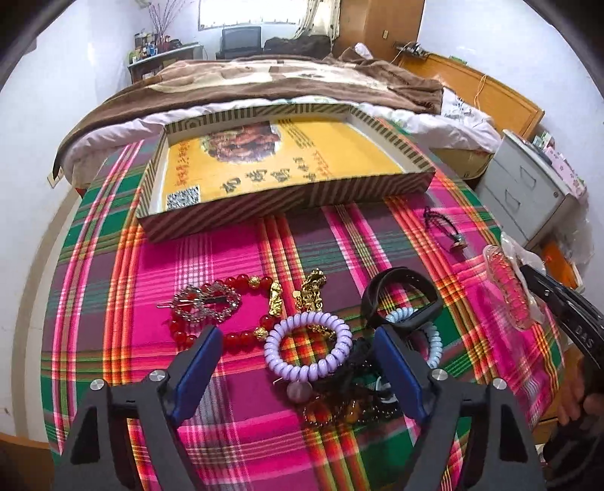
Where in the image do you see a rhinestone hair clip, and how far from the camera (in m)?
(206,302), 0.153 m

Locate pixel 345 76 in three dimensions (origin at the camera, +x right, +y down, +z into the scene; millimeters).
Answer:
(267, -1099, 1005)

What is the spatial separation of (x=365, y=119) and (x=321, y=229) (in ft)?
0.865

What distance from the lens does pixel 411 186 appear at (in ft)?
0.798

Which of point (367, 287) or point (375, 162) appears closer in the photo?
point (367, 287)

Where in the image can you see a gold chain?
(312, 293)

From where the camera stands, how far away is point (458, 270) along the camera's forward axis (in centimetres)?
19.5

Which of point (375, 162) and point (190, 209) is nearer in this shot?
point (190, 209)

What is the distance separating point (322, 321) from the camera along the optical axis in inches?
5.63

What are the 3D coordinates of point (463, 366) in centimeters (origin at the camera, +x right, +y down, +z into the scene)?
(13.3, 8.3, 14.1)

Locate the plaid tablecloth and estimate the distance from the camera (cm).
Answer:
(234, 378), 13.1 cm

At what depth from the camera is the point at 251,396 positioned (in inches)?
4.95

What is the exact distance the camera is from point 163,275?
16.8 centimetres

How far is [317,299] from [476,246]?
0.693ft

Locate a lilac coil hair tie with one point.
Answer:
[308, 348]

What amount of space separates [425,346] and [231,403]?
5.65 inches

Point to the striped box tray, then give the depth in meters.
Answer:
(287, 196), 0.196 meters

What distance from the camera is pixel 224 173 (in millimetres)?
241

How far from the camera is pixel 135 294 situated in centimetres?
15.5

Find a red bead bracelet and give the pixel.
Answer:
(242, 283)

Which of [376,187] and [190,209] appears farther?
[376,187]

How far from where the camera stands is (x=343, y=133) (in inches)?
13.03

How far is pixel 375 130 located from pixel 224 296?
1.112ft
